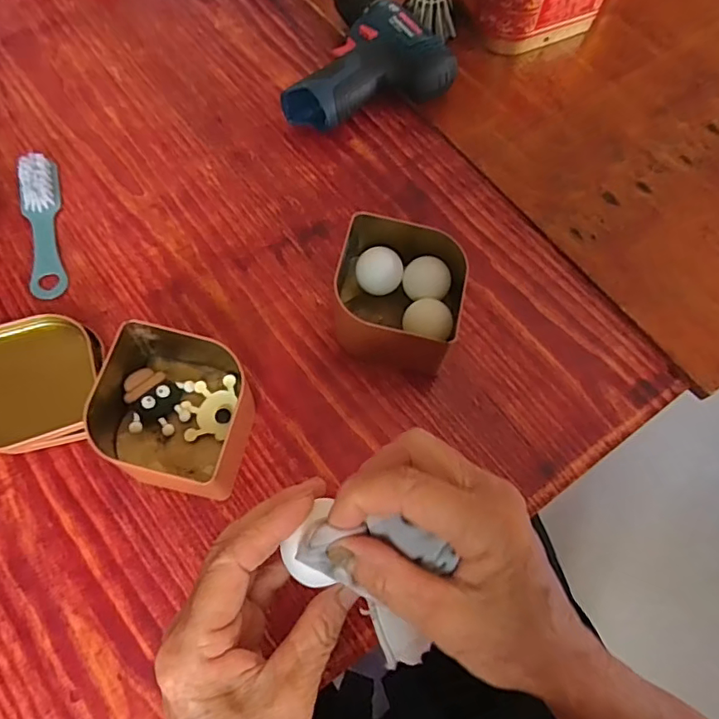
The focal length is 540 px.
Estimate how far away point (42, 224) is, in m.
0.467
